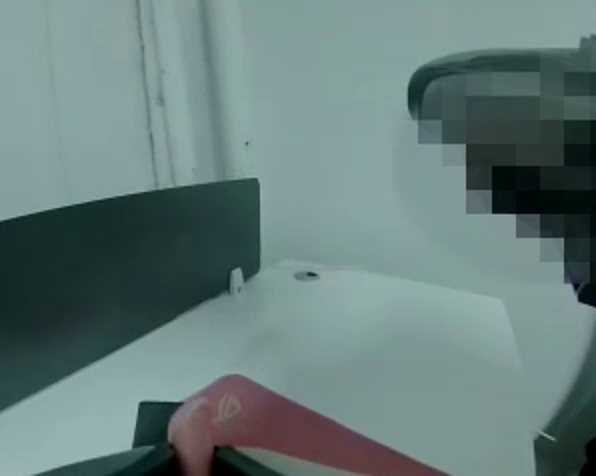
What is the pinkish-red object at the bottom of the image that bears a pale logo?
It appears to be a finger or jaw of the gripper that carries the camera.

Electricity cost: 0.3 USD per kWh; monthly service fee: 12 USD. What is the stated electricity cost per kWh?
The stated electricity cost is 0.3 USD per kWh.

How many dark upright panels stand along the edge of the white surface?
One.

In this picture, how far from the camera is the dark divider panel at [35, 311]?
I'd estimate 0.301 metres.

Depth of the point at [295, 131] from the viewer?
Roughly 0.914 metres from the viewpoint.

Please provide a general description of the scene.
The image shows a white, desk-like surface in a corner between pale walls, with a dark panel standing along its left side. A pinkish-red gripper part extends into view at the bottom. On the right, a dark object is partly obscured by pixelation.

Estimate the distance from the camera to the spot at [353, 455].
About 0.302 metres from the camera.

